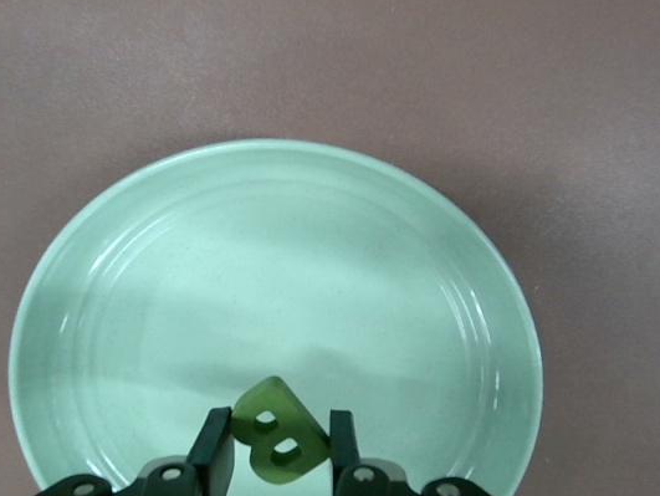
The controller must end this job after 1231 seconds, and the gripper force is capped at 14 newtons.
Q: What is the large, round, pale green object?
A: It is a plate.
Q: Range to the plate at x=281, y=244? Tell me briefly.
A: Close to 19 centimeters.
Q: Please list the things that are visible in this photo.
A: A plate, a green B-shaped piece and dark gripper fingers
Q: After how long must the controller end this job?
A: 1231 seconds
Q: i need the depth for the point at x=568, y=400
Answer in a sentence.
A: It's about 21 centimeters away.
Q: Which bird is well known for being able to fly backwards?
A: The hummingbird is well known for being able to fly backwards.
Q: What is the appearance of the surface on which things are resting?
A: It is a plain, smooth brown surface.
